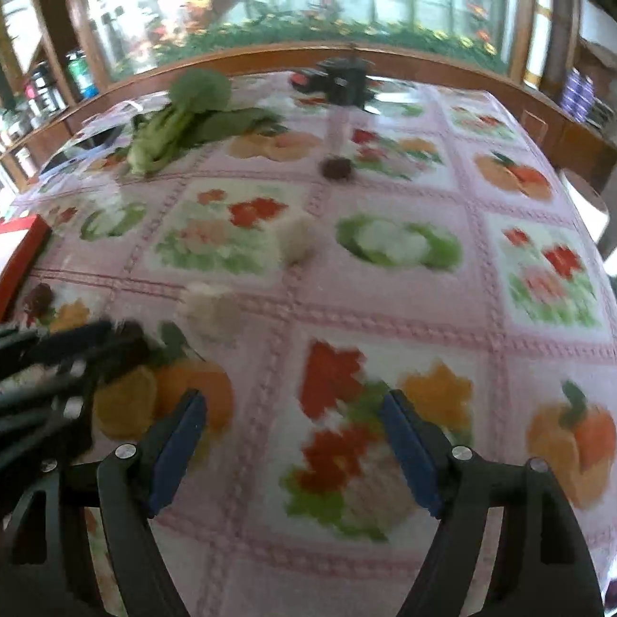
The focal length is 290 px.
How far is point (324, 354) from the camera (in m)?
0.145
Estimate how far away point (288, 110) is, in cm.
29.7
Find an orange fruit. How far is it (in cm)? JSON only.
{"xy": [189, 373], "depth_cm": 14.6}
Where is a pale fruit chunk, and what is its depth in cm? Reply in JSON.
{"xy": [210, 309], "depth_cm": 14.5}
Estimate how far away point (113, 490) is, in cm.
5.5
